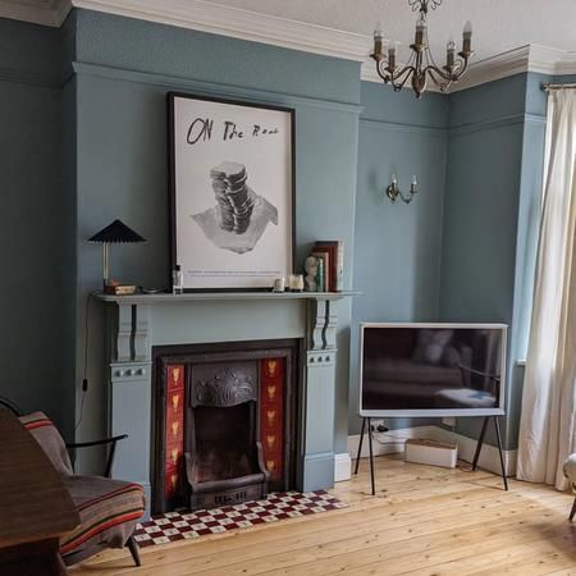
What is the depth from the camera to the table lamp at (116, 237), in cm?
323.2
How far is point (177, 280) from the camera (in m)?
3.531
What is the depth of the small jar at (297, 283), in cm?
388.1
